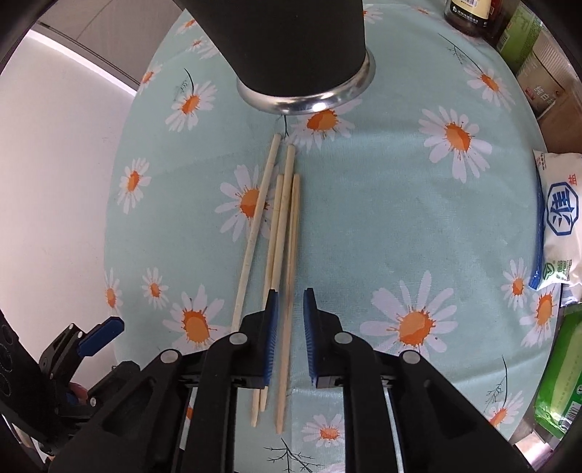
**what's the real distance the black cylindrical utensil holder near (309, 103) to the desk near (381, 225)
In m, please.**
0.099 meters

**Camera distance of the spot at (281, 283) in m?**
0.140 meters

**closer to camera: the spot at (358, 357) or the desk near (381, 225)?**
the spot at (358, 357)

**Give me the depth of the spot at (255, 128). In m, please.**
0.153 meters

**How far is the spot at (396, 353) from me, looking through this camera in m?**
0.117 meters

